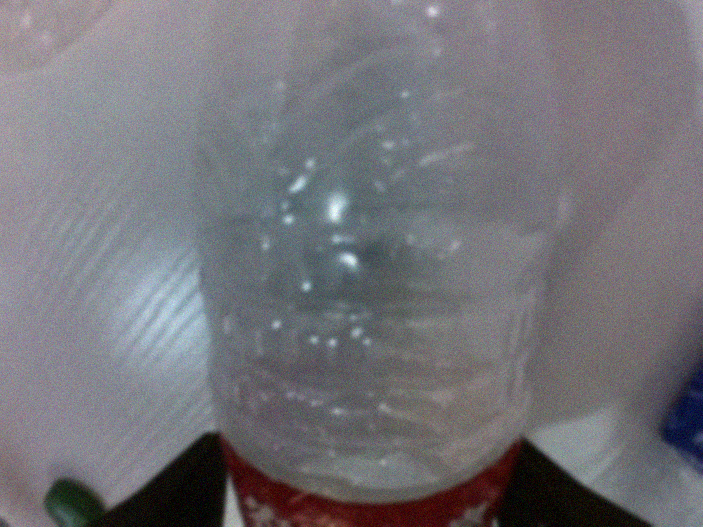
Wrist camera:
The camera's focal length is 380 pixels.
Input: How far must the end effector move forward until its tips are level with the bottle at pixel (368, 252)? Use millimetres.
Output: 25
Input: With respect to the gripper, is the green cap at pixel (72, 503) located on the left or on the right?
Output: left
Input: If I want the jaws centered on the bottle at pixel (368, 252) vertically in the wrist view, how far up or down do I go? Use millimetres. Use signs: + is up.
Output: 49
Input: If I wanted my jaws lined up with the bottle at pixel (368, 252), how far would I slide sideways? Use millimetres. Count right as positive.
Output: 3
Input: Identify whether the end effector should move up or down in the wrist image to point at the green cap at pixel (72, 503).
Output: down
